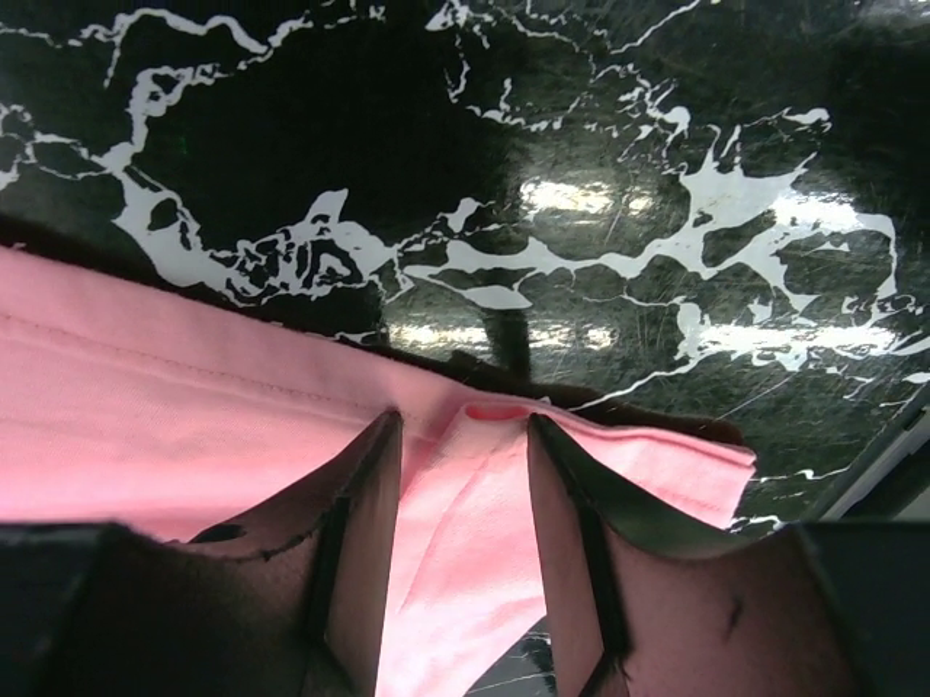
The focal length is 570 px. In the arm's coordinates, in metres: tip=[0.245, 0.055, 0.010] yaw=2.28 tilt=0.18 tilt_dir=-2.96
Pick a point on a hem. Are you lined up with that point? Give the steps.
Hem: at (481, 413)
Going straight down, the gripper lands at: (464, 428)
Gap right in the image: about 0.005 m
Gap up in the image: about 0.005 m
Image right, in the arm's axes = (cos(yaw), sin(yaw)) = (cos(2.28), sin(2.28)) = (-0.651, 0.759)
Image up, in the arm's axes = (-sin(yaw), cos(yaw)) = (-0.759, -0.651)
Move = gap right * image right + gap up * image up = 0.005 * (-0.651, 0.759) + 0.005 * (-0.759, -0.651) = (-0.007, 0.001) m
New position = tip + move = (0.245, 0.055) + (-0.007, 0.001) = (0.238, 0.056) m
Distance to move = sqrt((-0.007)^2 + 0.001^2) = 0.007 m
Lined up (within 0.02 m)? 0.007 < 0.02, so yes
